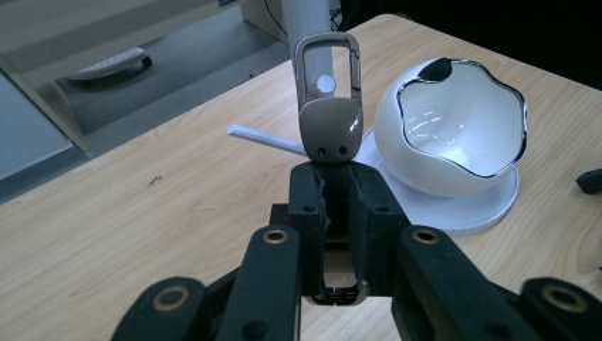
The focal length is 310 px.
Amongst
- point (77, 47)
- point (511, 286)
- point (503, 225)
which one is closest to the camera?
point (511, 286)

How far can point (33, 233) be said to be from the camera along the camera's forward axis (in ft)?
1.15

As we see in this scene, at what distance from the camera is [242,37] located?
73.59 inches

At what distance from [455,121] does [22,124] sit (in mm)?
1470

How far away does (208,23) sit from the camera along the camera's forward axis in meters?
2.06

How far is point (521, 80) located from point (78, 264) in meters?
0.60

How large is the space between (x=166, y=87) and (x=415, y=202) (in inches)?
63.53

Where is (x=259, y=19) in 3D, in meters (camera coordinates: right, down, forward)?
(-0.260, -0.934, 1.892)

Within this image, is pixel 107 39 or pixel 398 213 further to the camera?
pixel 107 39

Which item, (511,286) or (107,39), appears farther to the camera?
(107,39)

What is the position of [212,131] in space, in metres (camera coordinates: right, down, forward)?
(-0.125, -0.055, 0.431)

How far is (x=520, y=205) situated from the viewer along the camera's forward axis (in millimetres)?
309

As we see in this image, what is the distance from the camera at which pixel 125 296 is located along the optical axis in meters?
0.29

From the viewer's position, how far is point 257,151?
1.301 ft

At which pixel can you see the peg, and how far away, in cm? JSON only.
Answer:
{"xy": [266, 139], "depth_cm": 18.6}

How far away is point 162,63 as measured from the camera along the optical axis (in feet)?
5.86

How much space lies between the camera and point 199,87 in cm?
158.4

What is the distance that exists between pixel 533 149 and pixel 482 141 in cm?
8.9
